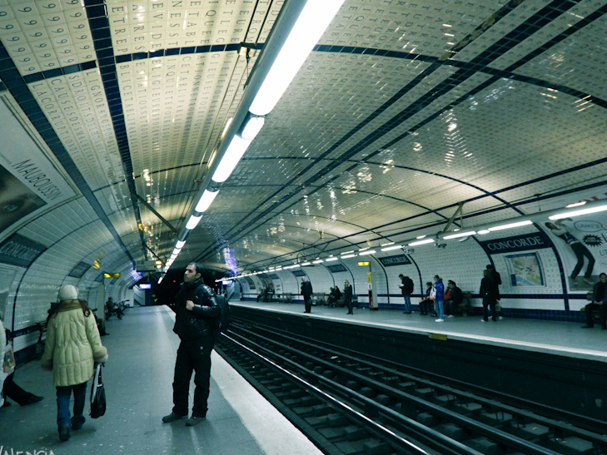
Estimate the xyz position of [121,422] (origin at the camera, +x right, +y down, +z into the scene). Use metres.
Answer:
(-1.98, 2.14, 5.08)

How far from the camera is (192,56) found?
439 centimetres

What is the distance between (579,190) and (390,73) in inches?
251

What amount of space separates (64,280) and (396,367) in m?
9.96

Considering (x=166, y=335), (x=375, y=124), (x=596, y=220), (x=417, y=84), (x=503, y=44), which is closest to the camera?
(x=503, y=44)

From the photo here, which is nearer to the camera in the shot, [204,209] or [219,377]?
[219,377]

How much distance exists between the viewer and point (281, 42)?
8.98 feet

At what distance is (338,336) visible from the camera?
56.0 ft

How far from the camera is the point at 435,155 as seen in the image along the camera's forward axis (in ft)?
28.0

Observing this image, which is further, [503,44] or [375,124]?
[375,124]

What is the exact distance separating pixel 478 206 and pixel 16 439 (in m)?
10.7

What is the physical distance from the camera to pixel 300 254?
83.3ft

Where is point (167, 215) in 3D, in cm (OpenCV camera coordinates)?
(-369, -33, 1238)

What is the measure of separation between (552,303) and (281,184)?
9.05 meters

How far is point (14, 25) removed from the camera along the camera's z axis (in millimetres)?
3153

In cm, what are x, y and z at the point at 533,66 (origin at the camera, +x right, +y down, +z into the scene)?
(278, -195, 520)

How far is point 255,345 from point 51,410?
10.6 m

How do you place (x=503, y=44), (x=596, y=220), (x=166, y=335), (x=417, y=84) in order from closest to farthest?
(x=503, y=44) < (x=417, y=84) < (x=596, y=220) < (x=166, y=335)

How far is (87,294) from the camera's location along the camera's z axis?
18424 millimetres

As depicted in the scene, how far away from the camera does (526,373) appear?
8564 mm

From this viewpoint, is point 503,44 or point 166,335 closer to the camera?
point 503,44

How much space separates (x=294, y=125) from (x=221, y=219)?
9055 millimetres

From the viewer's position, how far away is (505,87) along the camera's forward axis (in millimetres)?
5750
